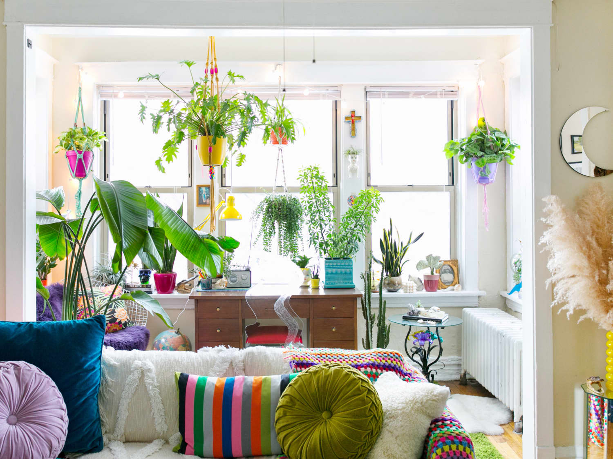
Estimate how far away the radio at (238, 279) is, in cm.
385.0
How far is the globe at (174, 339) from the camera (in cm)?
383.0
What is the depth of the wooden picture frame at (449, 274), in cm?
430.9
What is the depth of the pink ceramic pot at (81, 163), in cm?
386.7
